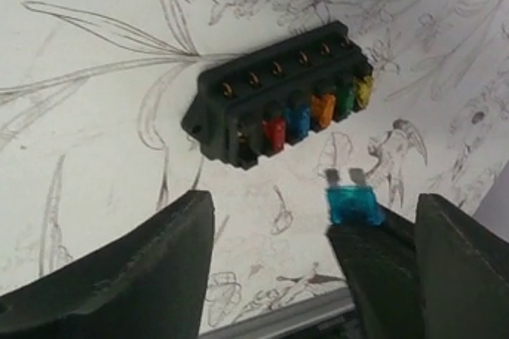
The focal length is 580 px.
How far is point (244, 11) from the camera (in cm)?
27.4
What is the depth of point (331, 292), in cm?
55.2
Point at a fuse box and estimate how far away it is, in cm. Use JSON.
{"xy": [278, 95], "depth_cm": 28.3}
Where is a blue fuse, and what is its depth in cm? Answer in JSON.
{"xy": [352, 205], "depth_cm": 19.1}
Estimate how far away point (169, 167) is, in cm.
29.9
